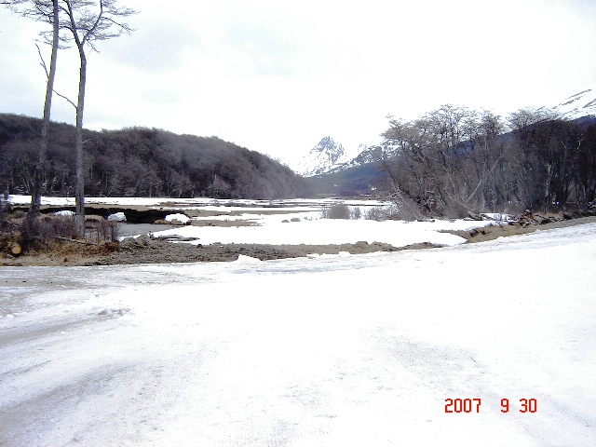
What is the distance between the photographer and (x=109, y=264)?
10.4 metres

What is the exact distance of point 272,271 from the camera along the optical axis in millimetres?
9383

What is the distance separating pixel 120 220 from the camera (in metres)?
36.8

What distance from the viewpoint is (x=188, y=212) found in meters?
42.1

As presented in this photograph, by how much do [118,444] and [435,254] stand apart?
10017 millimetres

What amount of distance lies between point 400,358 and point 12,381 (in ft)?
11.9

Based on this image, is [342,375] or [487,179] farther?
[487,179]

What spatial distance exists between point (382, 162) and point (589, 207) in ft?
71.9

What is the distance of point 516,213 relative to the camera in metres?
37.6

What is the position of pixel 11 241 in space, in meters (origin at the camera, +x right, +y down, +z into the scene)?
(-8.21, 0.52, 11.67)

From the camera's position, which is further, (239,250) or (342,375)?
(239,250)

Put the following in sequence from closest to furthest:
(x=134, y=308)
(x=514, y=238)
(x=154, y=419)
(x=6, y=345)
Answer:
(x=154, y=419), (x=6, y=345), (x=134, y=308), (x=514, y=238)

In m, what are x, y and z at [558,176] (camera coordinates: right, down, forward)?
(29.78, -5.38, 46.56)

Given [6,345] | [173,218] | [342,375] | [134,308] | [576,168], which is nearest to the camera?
[342,375]

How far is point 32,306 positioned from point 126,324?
176 cm

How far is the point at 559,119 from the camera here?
48.0 metres

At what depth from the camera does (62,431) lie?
114 inches

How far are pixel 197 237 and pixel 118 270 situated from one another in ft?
23.8

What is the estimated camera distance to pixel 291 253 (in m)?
13.6

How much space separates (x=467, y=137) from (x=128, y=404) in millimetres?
47726

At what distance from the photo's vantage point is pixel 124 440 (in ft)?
9.13

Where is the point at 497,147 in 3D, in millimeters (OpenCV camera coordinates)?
(22749, -8644, 46344)

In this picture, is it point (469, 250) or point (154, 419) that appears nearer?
point (154, 419)
